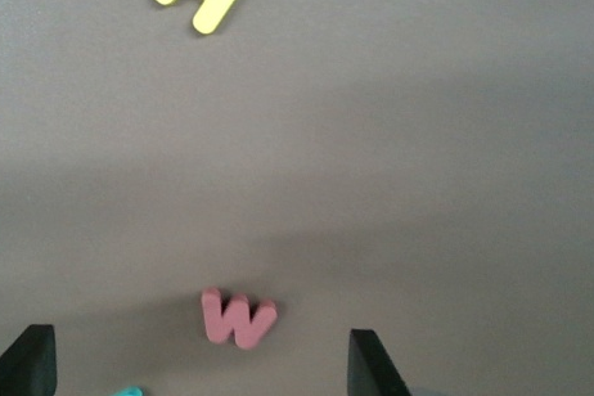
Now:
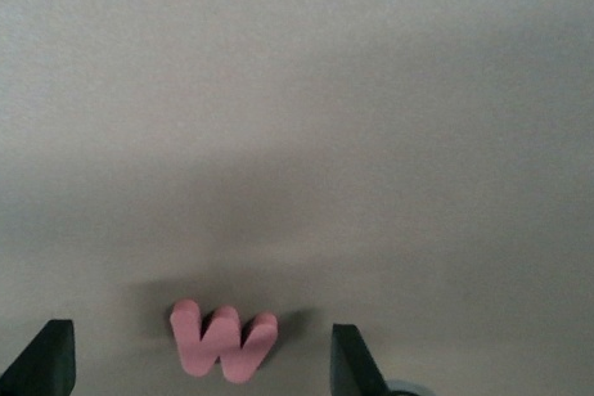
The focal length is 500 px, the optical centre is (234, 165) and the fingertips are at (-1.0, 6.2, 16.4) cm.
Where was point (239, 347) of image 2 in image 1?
[249, 323]
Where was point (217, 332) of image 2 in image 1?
[233, 312]
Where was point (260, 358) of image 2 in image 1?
[264, 331]
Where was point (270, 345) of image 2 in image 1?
[272, 322]
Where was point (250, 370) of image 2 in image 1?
[256, 340]
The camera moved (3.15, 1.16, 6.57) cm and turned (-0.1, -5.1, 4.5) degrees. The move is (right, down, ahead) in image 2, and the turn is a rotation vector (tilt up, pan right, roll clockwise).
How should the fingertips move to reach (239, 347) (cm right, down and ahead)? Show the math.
In image 1: (249, 323)
Lens distortion: small
Corrected for the turn = (249, 323) rotated by (0.1, 5.1, -4.5) degrees = (306, 320)
Parallax in x = 306 − 239 = 67 px
Pixels from centre = 306 − 234 = 72 px
Depth = (focal length × move right − pixels from centre × move ahead) ÷ parallax = (500 × 3.15 − 72 × 6.57) ÷ 67 = (1575 − 473.04) ÷ 67 = 1101.96 ÷ 67 = 16.4 cm
Right of the camera = (x − centre x) × depth ÷ focal length = (239 − 234) × 16.4 ÷ 500 = 0.2 cm
Down from the camera = (y − centre y) × depth ÷ focal length = (347 − 165) × 16.4 ÷ 500 = 6.0 cm
Offset = (right, down, depth) − fingertips = (0.2, 6.0, 16.4) − (-1.0, 6.2, 16.4) = (1.2, -0.2, 0.0) cm
If I closed now, would that point be between the fingertips? yes
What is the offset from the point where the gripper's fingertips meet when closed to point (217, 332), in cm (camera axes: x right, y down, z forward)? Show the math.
In image 1: (233, 312)
Lens distortion: small
Corrected for the turn = (233, 312) rotated by (0.1, 5.1, -4.5) degrees = (289, 310)
Parallax in x = 289 − 217 = 72 px
Pixels from centre = 289 − 234 = 55 px
Depth = (focal length × move right − pixels from centre × move ahead) ÷ parallax = (500 × 3.15 − 55 × 6.57) ÷ 72 = (1575 − 361.35) ÷ 72 = 1213.65 ÷ 72 = 16.9 cm
Right of the camera = (x − centre x) × depth ÷ focal length = (217 − 234) × 16.9 ÷ 500 = -0.6 cm
Down from the camera = (y − centre y) × depth ÷ focal length = (332 − 165) × 16.9 ÷ 500 = 5.6 cm
Offset = (right, down, depth) − fingertips = (-0.6, 5.6, 16.9) − (-1.0, 6.2, 16.4) = (0.4, -0.6, 0.5) cm
If I closed now, would that point be between the fingertips? maybe
